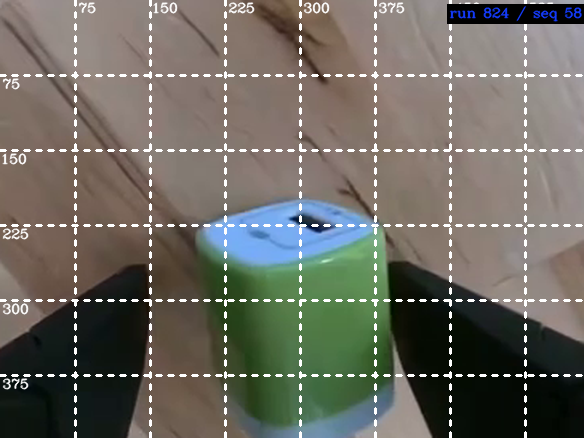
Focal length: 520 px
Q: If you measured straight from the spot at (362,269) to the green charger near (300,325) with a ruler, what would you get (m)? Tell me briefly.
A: About 0.014 m apart.
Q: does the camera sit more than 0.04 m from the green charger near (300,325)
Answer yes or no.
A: Yes.
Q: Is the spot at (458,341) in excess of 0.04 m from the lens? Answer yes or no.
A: Yes.
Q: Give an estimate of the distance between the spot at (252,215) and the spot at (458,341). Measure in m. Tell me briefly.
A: Around 0.043 m.
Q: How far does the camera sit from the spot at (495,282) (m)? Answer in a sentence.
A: The spot at (495,282) sits about 0.113 m away.
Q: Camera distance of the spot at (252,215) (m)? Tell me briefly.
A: 0.102 m, roughly.
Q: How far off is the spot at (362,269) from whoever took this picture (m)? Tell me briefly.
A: Around 0.088 m.
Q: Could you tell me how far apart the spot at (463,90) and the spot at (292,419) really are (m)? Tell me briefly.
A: approx 0.066 m
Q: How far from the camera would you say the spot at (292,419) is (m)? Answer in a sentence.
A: The depth is 0.090 m.
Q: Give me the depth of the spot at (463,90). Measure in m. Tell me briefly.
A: Close to 0.098 m.
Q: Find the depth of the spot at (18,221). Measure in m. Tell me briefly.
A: Estimated at 0.106 m.
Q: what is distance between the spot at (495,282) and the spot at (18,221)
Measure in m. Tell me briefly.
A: Roughly 0.102 m in a straight line.
